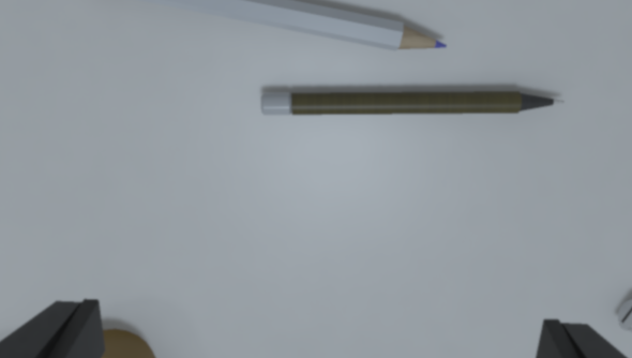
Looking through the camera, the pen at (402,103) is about 10.2 inches away.
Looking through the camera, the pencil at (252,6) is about 9.6 inches away.
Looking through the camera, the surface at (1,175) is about 11.0 inches away.
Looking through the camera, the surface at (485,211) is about 11.3 inches away.
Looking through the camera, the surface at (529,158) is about 11.0 inches away.
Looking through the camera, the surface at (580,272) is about 11.9 inches away.
